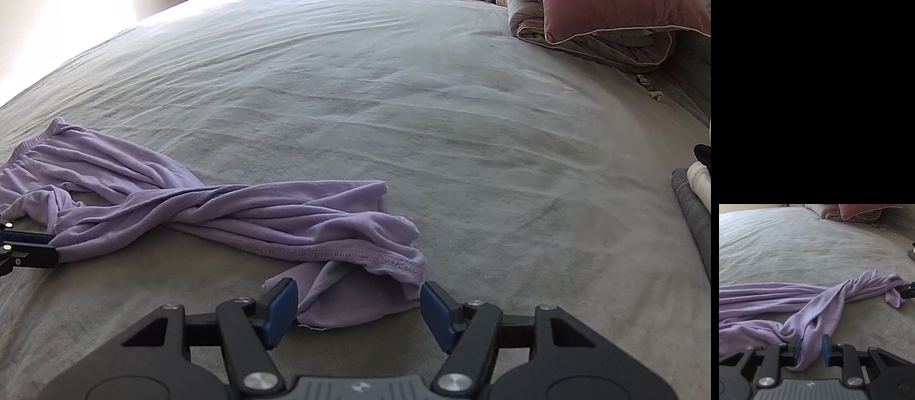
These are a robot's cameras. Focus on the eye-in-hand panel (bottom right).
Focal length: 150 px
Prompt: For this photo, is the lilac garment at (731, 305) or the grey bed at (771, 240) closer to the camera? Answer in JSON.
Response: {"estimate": "lilac garment"}

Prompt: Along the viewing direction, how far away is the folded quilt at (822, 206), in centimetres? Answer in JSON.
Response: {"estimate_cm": 91.1}

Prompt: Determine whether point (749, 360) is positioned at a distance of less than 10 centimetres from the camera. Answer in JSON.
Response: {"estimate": true}

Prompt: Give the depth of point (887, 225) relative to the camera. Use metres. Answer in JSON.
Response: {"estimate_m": 0.958}

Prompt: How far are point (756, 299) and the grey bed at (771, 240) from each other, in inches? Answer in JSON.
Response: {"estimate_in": 12.6}

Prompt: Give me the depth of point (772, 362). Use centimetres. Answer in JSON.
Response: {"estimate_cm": 7.4}

